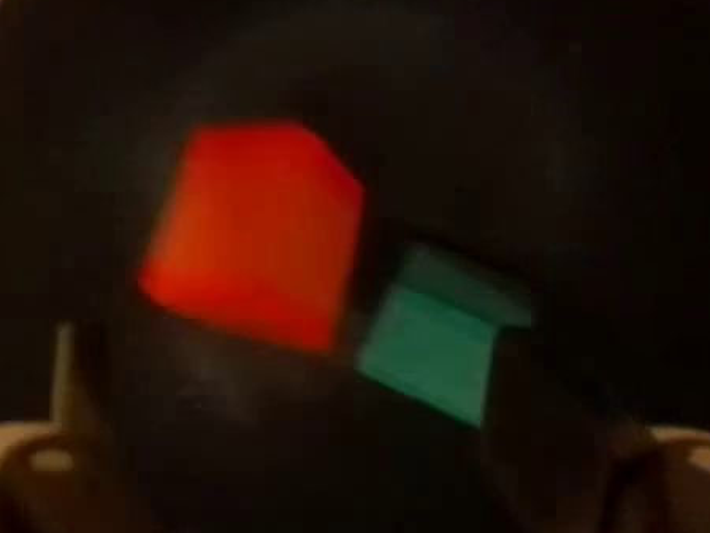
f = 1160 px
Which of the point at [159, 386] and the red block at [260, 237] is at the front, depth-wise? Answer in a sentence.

Between the point at [159, 386] and the red block at [260, 237], the one that comes first in depth is the red block at [260, 237].

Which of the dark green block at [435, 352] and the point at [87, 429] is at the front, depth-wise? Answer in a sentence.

Between the dark green block at [435, 352] and the point at [87, 429], the one that comes first in depth is the point at [87, 429].

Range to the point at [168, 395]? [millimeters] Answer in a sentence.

Measured from the camera, the point at [168, 395] is 290 mm away.

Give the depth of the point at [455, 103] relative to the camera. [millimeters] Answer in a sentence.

The depth of the point at [455, 103] is 279 mm.

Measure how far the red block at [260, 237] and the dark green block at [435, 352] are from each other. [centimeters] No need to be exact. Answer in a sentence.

Going straight from the red block at [260, 237] to the dark green block at [435, 352] covers 5 cm.

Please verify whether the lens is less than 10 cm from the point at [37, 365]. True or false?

False

